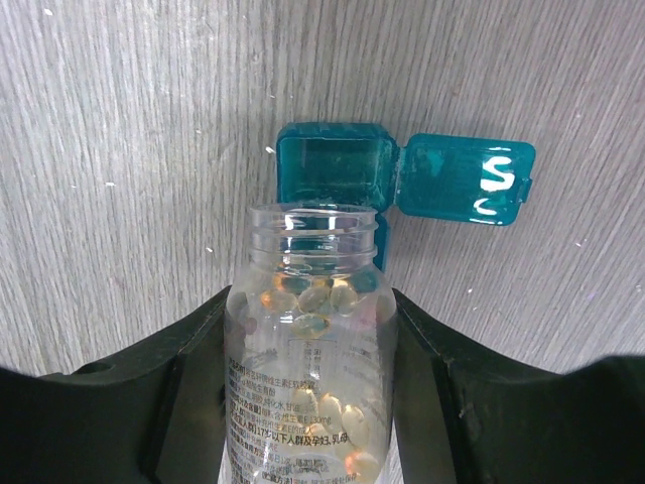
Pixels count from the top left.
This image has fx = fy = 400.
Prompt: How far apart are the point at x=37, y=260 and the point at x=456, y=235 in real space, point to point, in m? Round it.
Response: Roughly 0.18 m.

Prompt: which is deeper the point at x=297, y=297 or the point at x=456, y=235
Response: The point at x=456, y=235.

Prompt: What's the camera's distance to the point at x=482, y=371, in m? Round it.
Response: Roughly 0.07 m.

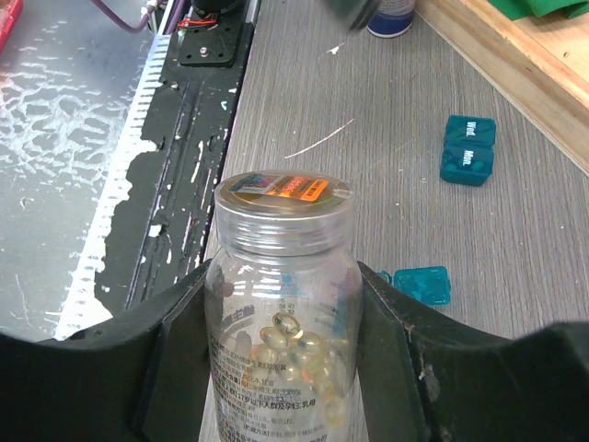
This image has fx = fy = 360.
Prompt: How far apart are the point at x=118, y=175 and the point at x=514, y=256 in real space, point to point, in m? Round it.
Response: Roughly 0.39 m.

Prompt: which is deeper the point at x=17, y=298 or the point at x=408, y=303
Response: The point at x=17, y=298.

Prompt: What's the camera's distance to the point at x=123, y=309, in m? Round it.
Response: Roughly 0.33 m.

